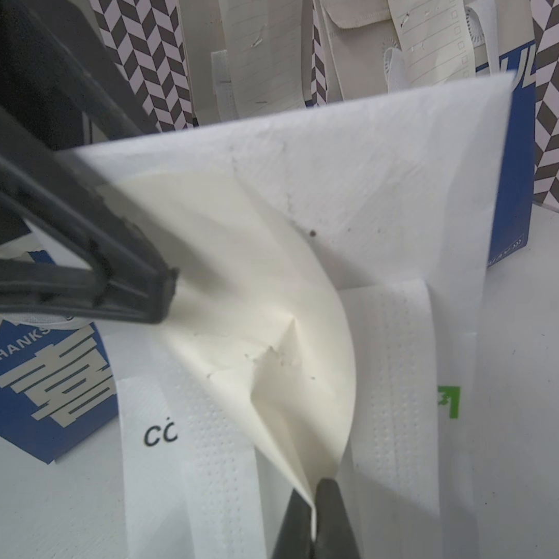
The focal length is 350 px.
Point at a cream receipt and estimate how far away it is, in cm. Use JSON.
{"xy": [255, 300], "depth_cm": 9.2}
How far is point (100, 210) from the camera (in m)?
0.072
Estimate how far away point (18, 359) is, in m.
0.236
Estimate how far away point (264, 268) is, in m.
0.089
